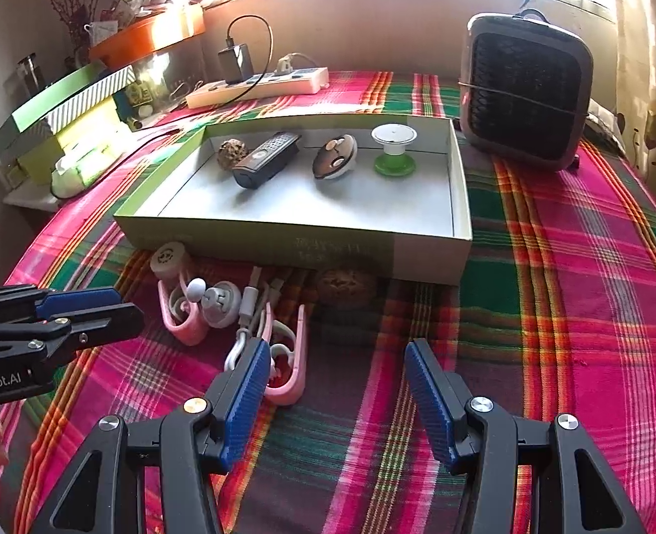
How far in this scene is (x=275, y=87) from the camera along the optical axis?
1.352 ft

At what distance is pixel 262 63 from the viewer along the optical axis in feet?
1.852

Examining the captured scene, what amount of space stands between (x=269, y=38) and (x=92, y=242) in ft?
1.795

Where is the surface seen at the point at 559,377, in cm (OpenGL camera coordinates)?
(11.5, -5.5, -11.4)

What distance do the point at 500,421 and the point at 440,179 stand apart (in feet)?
0.638

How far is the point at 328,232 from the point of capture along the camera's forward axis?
0.151m

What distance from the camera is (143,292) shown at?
18.8cm

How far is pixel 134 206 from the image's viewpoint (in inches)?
8.27

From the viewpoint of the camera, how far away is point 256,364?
10.1cm

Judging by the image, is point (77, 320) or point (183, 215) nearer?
point (77, 320)

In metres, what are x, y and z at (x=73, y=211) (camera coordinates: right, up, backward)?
(-0.339, 0.073, -0.302)

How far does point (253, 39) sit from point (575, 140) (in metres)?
0.639

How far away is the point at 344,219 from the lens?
0.205 m

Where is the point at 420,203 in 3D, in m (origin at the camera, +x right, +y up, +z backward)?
(0.065, 0.045, -0.206)

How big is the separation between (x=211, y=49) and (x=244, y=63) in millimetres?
245

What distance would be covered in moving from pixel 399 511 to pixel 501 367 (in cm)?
8.1

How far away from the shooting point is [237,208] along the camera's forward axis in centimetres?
22.9

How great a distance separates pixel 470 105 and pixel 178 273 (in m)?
0.265

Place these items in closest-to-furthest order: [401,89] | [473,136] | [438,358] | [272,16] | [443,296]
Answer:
[438,358] → [443,296] → [473,136] → [401,89] → [272,16]

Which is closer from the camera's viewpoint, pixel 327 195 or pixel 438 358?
pixel 438 358

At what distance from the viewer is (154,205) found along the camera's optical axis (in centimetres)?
23.4

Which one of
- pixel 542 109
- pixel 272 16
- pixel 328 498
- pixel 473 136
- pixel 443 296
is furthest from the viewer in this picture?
pixel 272 16
